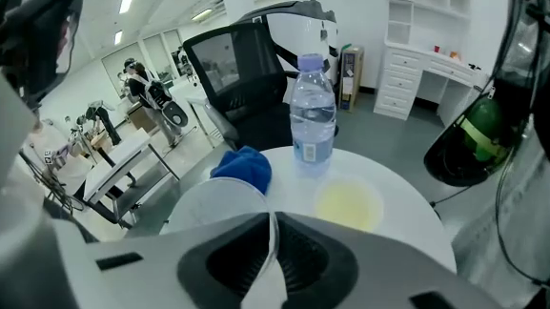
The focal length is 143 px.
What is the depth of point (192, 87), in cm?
295.9
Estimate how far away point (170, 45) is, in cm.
424.6
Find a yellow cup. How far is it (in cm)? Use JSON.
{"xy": [350, 205], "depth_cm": 13.9}
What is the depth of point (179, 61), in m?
4.590
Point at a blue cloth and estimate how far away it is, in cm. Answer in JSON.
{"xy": [242, 166], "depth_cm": 23.8}
